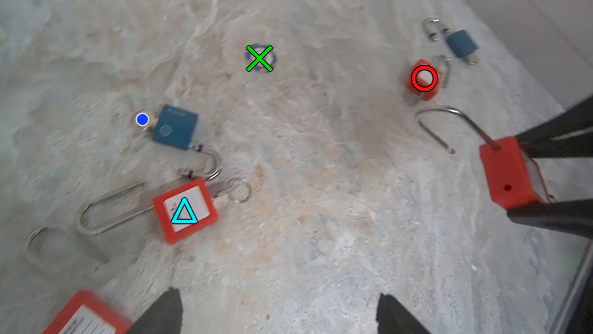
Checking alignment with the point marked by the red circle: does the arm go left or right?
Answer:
right
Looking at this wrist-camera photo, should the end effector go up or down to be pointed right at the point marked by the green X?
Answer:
up
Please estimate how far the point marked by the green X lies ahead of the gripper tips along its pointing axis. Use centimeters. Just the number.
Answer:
29.3
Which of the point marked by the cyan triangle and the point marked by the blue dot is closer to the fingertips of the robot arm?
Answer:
point marked by the cyan triangle
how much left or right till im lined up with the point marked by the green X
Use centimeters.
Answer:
left 2.0
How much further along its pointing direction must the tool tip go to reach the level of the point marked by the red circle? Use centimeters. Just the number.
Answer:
32.5
